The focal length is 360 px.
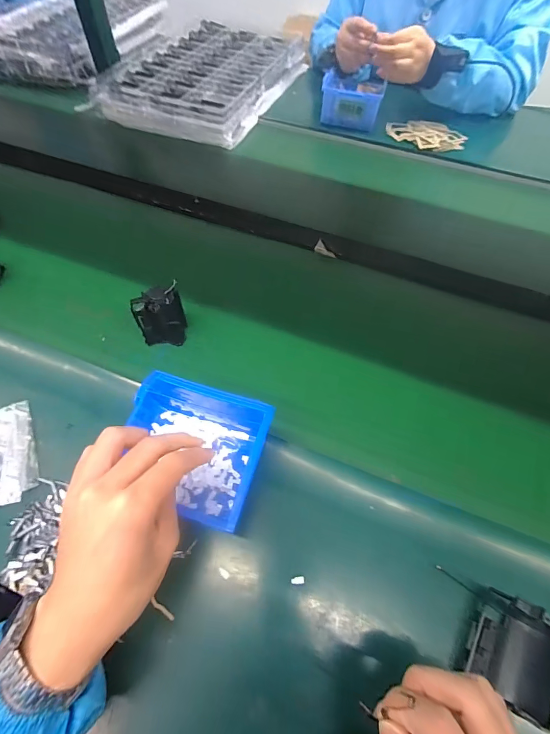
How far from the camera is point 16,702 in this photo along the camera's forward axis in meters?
0.201

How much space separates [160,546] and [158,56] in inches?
39.65

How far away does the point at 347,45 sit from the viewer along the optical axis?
70.3cm

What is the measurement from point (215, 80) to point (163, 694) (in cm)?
97.0

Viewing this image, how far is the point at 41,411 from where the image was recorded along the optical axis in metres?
0.381

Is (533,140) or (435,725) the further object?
(533,140)

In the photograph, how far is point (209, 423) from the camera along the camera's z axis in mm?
372

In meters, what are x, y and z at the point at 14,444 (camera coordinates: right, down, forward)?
(-0.254, 0.075, 0.346)

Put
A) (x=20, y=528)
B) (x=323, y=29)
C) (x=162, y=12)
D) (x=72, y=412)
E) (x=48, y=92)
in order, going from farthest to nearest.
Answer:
(x=162, y=12) > (x=323, y=29) > (x=48, y=92) > (x=72, y=412) > (x=20, y=528)

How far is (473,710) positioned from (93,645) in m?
0.218

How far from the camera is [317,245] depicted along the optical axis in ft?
1.762

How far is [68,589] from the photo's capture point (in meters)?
0.213

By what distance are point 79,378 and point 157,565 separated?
24.8cm

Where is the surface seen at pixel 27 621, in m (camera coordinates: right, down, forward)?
(-0.152, 0.156, 0.218)

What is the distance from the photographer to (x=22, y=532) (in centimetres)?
32.2

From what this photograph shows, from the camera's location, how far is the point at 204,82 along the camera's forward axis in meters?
0.733

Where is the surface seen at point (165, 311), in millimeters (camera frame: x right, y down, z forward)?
(-137, -69, 442)

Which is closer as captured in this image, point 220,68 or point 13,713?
point 13,713

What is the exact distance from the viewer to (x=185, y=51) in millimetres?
824

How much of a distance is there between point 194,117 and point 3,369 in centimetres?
57.3

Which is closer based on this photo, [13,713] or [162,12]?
[13,713]

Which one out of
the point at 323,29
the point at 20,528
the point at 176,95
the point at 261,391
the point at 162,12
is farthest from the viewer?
the point at 162,12

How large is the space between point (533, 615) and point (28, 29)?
1.356 m
